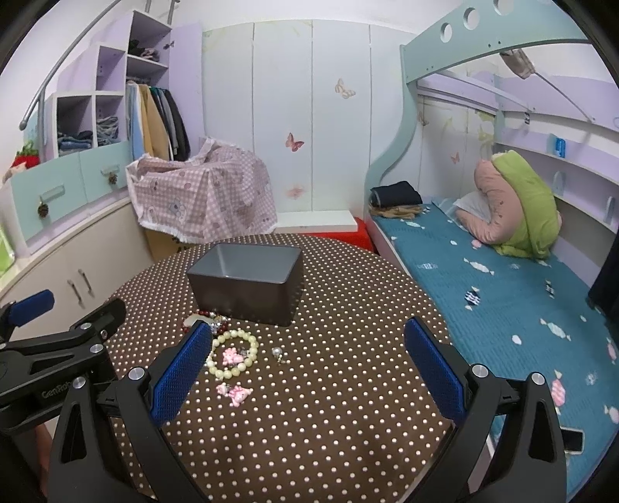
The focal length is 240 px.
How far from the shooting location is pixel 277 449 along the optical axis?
158mm

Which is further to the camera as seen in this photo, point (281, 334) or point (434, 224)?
point (434, 224)

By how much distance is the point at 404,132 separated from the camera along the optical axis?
1.40m

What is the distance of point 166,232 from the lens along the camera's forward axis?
3.132ft

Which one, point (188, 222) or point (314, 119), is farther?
point (314, 119)

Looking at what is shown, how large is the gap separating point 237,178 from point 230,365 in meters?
1.06

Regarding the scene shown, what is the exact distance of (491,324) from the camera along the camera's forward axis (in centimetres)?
59.8

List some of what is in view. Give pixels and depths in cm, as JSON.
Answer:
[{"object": "pearl-like earring", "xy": [277, 352], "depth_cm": 25.5}, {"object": "blue sheet", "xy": [503, 294], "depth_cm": 71.4}]

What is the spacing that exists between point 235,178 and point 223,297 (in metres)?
0.94

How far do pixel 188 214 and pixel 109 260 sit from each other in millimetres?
418

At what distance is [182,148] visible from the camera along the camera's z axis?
4.242ft

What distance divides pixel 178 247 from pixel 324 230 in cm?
84.5

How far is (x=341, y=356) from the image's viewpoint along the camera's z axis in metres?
0.25

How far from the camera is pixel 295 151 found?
1.52m

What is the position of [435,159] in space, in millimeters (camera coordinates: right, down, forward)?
(966, -724, 1490)

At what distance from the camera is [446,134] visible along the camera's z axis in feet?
4.55

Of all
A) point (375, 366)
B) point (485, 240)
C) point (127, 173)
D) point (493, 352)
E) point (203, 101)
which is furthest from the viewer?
point (203, 101)

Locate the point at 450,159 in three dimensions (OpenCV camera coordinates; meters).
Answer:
(1.111, -0.745, 1.473)
